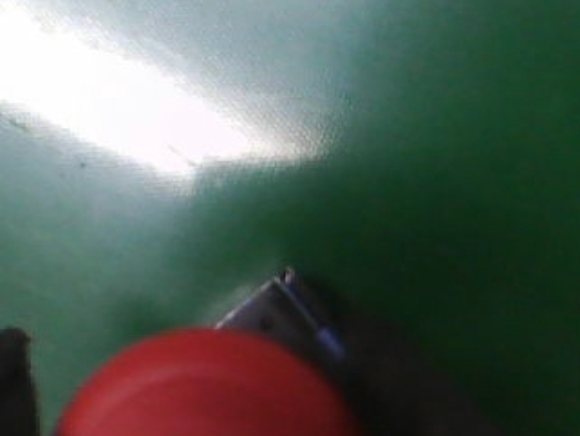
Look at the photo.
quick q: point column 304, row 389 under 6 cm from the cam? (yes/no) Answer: No.
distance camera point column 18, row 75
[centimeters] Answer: ~17 cm.
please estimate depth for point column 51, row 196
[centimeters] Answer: ~17 cm.
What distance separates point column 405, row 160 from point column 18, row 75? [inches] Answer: ~3 in.
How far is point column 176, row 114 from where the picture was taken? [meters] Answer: ~0.17 m.
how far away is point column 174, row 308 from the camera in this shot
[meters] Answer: ~0.17 m.
